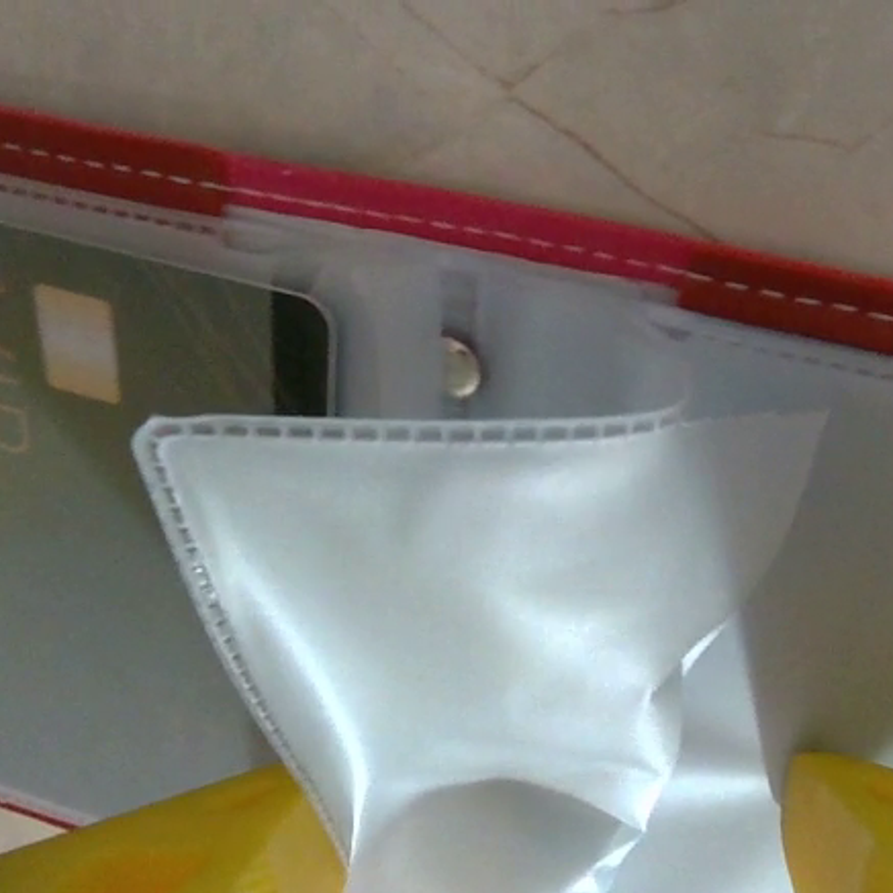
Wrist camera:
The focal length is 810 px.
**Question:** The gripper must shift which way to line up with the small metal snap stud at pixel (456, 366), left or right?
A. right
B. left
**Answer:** B

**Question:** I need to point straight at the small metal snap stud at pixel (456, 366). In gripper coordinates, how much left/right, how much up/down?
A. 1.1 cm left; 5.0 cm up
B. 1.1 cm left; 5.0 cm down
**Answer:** A

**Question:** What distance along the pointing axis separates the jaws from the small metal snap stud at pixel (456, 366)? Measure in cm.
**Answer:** 0.6 cm

